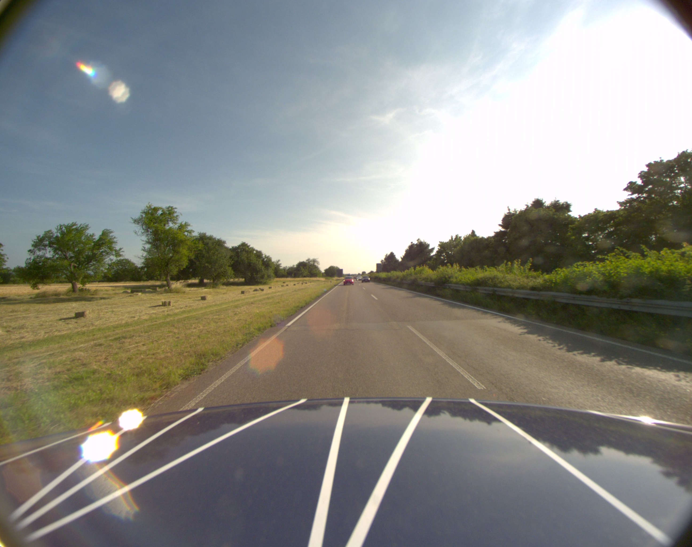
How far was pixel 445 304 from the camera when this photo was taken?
12.5 metres

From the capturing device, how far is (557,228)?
30694 mm

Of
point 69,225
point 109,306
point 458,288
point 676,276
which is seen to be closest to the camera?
point 676,276

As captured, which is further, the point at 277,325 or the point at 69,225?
the point at 69,225

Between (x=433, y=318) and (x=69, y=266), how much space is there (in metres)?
34.9

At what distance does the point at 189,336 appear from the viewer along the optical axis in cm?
813

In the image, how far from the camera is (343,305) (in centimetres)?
1359

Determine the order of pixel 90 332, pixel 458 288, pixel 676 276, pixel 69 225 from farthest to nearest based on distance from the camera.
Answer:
pixel 69 225 → pixel 458 288 → pixel 90 332 → pixel 676 276

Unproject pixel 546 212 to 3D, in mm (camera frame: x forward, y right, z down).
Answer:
(30822, 25317, -8083)

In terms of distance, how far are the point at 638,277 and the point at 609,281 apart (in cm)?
63

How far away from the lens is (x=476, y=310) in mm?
10288

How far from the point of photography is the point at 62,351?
21.8 feet

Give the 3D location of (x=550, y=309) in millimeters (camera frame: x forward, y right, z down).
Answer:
(7791, 6522, 1074)

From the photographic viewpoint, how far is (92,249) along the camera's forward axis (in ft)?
85.1

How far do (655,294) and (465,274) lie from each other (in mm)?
13083

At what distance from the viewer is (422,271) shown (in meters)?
26.4

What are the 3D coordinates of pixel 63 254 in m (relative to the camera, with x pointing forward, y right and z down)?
(25.82, -30.15, -2.29)

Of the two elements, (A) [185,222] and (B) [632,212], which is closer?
(B) [632,212]

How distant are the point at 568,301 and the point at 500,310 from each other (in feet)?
8.17

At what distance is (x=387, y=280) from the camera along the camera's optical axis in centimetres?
4161

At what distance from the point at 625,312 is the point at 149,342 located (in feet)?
42.1

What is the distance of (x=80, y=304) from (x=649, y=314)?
2997 cm

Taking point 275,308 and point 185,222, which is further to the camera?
point 185,222
